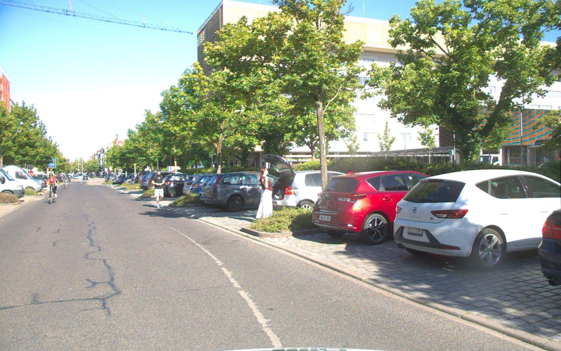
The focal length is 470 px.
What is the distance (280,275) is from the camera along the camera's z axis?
7.46 m

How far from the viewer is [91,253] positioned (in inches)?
377

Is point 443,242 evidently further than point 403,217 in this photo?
No

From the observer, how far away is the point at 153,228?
1426 cm

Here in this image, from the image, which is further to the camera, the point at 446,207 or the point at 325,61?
the point at 325,61

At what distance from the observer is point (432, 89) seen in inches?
809

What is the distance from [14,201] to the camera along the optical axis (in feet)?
90.0

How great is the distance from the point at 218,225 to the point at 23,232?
569 cm

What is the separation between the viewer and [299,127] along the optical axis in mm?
33790

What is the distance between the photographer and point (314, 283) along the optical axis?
702 centimetres

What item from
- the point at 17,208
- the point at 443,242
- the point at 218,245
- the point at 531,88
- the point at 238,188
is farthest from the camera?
the point at 17,208

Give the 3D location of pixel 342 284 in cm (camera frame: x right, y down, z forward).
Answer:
(84, 155, 688)

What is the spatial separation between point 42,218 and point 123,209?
4.62m

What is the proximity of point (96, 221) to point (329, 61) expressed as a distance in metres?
10.1

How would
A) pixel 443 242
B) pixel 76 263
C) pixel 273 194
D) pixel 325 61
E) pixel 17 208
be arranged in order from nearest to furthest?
pixel 443 242, pixel 76 263, pixel 325 61, pixel 273 194, pixel 17 208

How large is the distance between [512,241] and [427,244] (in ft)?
3.99

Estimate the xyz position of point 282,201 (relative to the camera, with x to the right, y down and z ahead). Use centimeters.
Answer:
(-7, 84, 1442)

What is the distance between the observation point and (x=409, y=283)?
679 centimetres

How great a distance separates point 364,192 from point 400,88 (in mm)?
10465

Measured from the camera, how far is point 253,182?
63.4ft

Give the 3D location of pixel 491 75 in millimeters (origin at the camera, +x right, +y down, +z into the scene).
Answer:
(8991, -4042, 20603)

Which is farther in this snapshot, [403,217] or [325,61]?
[325,61]

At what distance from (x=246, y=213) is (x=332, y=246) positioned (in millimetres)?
8728
